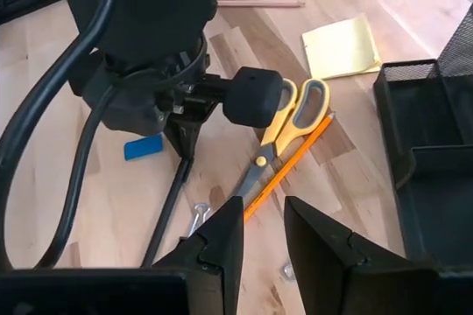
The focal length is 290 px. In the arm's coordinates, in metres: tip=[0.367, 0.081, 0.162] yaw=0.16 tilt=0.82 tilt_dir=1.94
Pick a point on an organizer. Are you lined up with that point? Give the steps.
Organizer: pixel (447, 97)
Where the gripper would land, going straight down: (291, 255)
Gap right in the image ≈ 0.157 m
Gap up in the image ≈ 0.137 m
Image right, in the arm's axes = (cos(yaw), sin(yaw)) = (cos(0.16), sin(0.16)) = (0.987, 0.159)
Image up, in the arm's axes = (-sin(yaw), cos(yaw)) = (-0.159, 0.987)
Move = gap right × image right + gap up × image up = 0.157 × (0.987, 0.159) + 0.137 × (-0.159, 0.987) = (0.133, 0.160) m
Target = tip + move = (0.367, 0.081) + (0.133, 0.160) = (0.500, 0.241) m
Length of the move = √(0.133² + 0.160²) = 0.208 m
Lined up (within 0.02 m)? 0.208 ≥ 0.02, so no
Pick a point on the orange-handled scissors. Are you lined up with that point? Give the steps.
Orange-handled scissors: pixel (304, 103)
Where the gripper would land, going straight down: (291, 255)
Gap right in the image ≈ 0.025 m
Gap up in the image ≈ 0.156 m
Image right, in the arm's axes = (cos(yaw), sin(yaw)) = (cos(0.16), sin(0.16)) = (0.987, 0.159)
Image up, in the arm's axes = (-sin(yaw), cos(yaw)) = (-0.159, 0.987)
Move = gap right × image right + gap up × image up = 0.025 × (0.987, 0.159) + 0.156 × (-0.159, 0.987) = (0.000, 0.158) m
Target = tip + move = (0.367, 0.081) + (0.000, 0.158) = (0.367, 0.239) m
Length of the move = √(0.000² + 0.158²) = 0.158 m
Lined up (within 0.02 m)? 0.158 ≥ 0.02, so no
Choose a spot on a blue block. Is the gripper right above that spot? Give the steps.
Blue block: pixel (144, 147)
Where the gripper would land, going straight down: (291, 255)
Gap right in the image ≈ -0.157 m
Gap up in the image ≈ 0.119 m
Image right, in the arm's axes = (cos(yaw), sin(yaw)) = (cos(0.16), sin(0.16)) = (0.987, 0.159)
Image up, in the arm's axes = (-sin(yaw), cos(yaw)) = (-0.159, 0.987)
Move = gap right × image right + gap up × image up = -0.157 × (0.987, 0.159) + 0.119 × (-0.159, 0.987) = (-0.174, 0.092) m
Target = tip + move = (0.367, 0.081) + (-0.174, 0.092) = (0.193, 0.173) m
Length of the move = √((-0.174)² + 0.092²) = 0.197 m
Lined up (within 0.02 m)? 0.197 ≥ 0.02, so no
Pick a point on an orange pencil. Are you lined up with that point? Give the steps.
Orange pencil: pixel (326, 122)
Where the gripper would land, going straight down: (291, 255)
Gap right in the image ≈ 0.046 m
Gap up in the image ≈ 0.134 m
Image right, in the arm's axes = (cos(yaw), sin(yaw)) = (cos(0.16), sin(0.16)) = (0.987, 0.159)
Image up, in the arm's axes = (-sin(yaw), cos(yaw)) = (-0.159, 0.987)
Move = gap right × image right + gap up × image up = 0.046 × (0.987, 0.159) + 0.134 × (-0.159, 0.987) = (0.024, 0.140) m
Target = tip + move = (0.367, 0.081) + (0.024, 0.140) = (0.391, 0.221) m
Length of the move = √(0.024² + 0.140²) = 0.142 m
Lined up (within 0.02 m)? 0.142 ≥ 0.02, so no
